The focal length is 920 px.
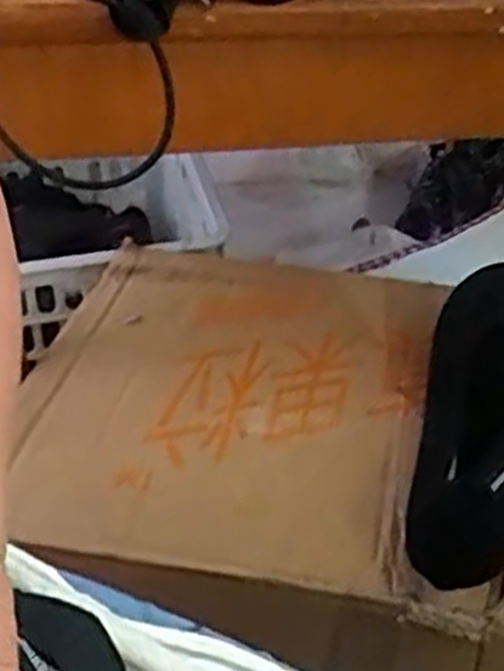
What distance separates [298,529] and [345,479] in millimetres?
46

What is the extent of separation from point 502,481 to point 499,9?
0.956 ft

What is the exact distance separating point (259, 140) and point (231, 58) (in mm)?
59

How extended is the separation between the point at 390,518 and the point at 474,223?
641 mm

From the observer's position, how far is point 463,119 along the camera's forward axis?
596mm

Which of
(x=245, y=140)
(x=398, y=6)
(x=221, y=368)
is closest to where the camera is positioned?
(x=398, y=6)

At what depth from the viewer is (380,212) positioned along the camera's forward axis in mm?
1535

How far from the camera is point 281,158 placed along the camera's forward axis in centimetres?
144.7

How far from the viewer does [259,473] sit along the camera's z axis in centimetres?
62.2

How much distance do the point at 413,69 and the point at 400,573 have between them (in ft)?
1.041

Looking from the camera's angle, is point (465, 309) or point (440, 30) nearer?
point (440, 30)

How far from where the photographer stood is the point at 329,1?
544mm

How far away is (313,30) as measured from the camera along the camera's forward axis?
58.1cm

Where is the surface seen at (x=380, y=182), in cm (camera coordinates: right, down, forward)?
(21.7, -25.6, 152.2)

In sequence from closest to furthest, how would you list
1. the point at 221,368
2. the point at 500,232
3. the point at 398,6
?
the point at 398,6, the point at 221,368, the point at 500,232

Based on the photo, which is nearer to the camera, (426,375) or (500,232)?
(426,375)

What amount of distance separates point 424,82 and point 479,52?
0.041 metres

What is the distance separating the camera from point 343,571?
0.582 meters

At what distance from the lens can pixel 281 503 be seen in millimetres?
610

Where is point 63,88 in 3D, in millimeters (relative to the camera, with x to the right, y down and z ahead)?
(-125, -164, 608)

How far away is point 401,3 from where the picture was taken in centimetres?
55.7

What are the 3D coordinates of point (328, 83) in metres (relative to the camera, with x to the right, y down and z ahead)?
(0.050, -0.166, 0.590)
